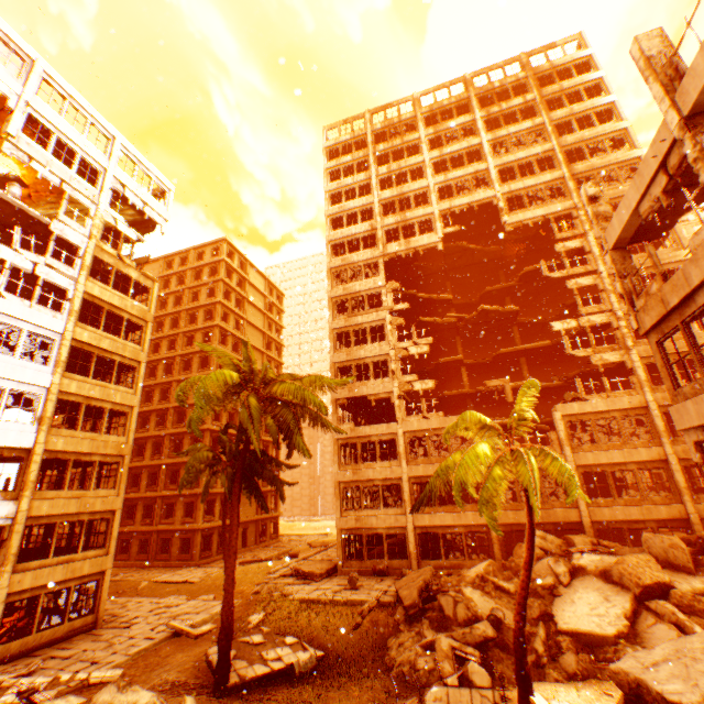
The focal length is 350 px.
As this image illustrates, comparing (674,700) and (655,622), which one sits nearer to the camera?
(674,700)

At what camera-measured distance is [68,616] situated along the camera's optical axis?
17219mm

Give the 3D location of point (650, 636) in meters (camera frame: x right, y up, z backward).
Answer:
(10.10, -9.62, -11.91)

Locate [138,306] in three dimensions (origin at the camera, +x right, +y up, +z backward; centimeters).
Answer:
(-1464, 312, -2409)

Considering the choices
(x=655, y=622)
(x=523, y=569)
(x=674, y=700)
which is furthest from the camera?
(x=655, y=622)

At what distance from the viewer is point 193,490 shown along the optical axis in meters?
34.4

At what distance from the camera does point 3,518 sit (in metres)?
15.5

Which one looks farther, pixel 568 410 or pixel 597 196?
pixel 568 410

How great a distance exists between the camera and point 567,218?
2775 cm

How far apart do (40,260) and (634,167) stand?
39994 millimetres

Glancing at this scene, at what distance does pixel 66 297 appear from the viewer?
64.8 ft

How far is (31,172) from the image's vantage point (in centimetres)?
2019

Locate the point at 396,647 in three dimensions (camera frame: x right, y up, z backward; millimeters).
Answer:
(1726, -11445, -13641)

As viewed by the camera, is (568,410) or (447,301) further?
(447,301)

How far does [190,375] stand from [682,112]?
41130mm

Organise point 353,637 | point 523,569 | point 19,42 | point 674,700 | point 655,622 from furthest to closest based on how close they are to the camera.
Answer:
point 19,42 > point 353,637 > point 655,622 > point 523,569 > point 674,700

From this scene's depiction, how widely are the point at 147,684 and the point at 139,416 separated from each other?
3336 cm

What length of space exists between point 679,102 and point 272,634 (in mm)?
21079

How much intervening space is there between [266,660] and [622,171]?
37873mm

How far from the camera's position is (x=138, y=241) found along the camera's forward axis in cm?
2506

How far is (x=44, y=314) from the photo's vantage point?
18.3 m

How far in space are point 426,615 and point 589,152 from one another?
109ft

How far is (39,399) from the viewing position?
57.8 feet
